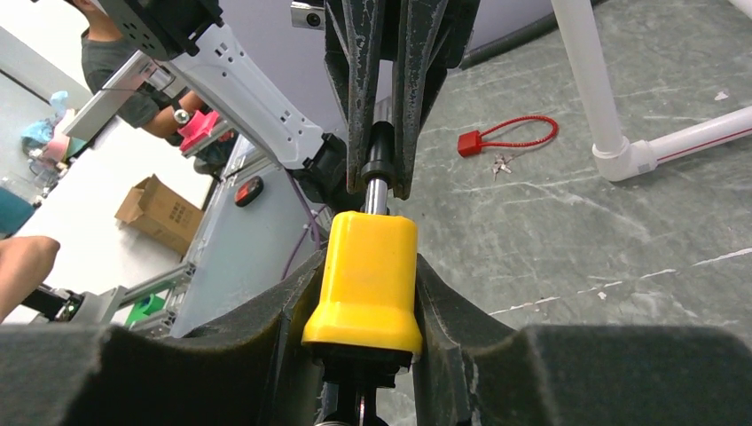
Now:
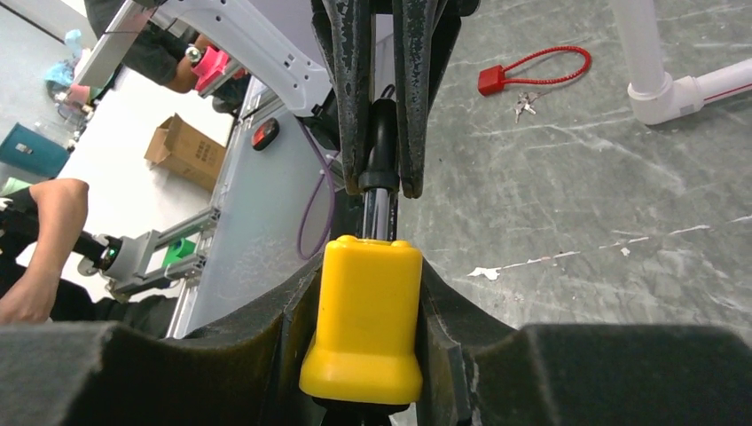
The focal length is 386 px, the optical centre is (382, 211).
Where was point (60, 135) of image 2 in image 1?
[28, 191]
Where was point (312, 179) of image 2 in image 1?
[295, 234]
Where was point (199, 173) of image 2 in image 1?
[170, 234]
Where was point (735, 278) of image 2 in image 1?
[704, 316]
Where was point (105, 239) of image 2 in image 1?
[66, 292]
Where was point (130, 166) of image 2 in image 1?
[99, 224]
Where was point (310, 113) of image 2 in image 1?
[301, 165]
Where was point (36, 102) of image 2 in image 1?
[8, 157]
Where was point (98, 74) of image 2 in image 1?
[86, 128]
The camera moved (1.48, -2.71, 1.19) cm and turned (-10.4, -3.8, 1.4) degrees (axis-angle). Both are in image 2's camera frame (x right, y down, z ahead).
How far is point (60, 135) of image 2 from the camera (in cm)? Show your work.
In image 1: (28, 191)
Lens distortion: small
Corrected for the turn = (28, 191) rotated by (10.4, 3.8, -1.4) degrees = (64, 131)
Parallax in x = 64 - 60 = 4 px, too small to triangulate
Depth: about 252.9 cm
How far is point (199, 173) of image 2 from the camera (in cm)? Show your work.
In image 1: (170, 234)
Lens distortion: small
Corrected for the turn = (170, 234) rotated by (10.4, 3.8, -1.4) degrees = (201, 169)
Parallax in y = 169 - 173 = -4 px, too small to triangulate
Depth: about 274.1 cm
